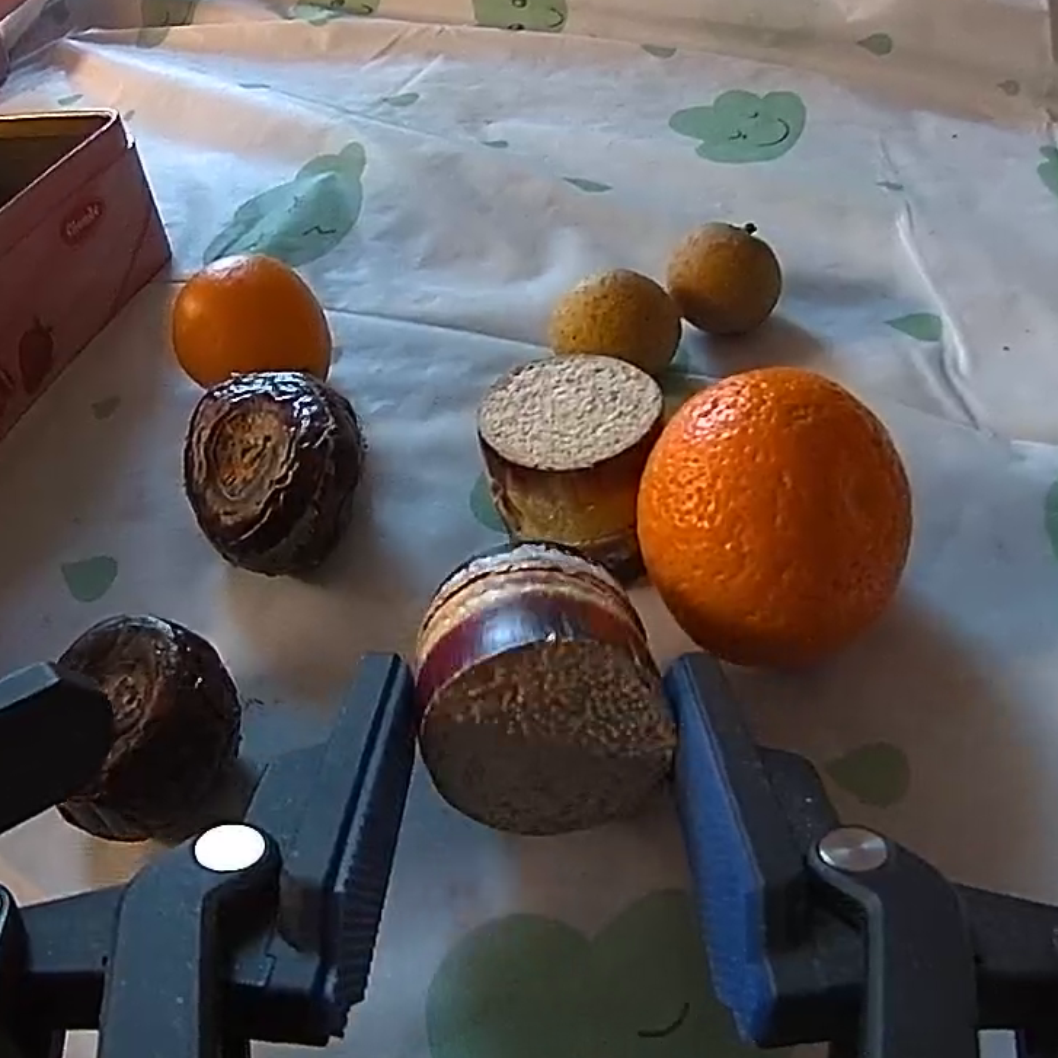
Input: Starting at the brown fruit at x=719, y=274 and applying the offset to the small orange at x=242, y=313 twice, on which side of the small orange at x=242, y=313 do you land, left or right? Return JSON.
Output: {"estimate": "left"}
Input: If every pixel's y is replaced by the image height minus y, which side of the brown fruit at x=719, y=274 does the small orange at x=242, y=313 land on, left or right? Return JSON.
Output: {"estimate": "left"}
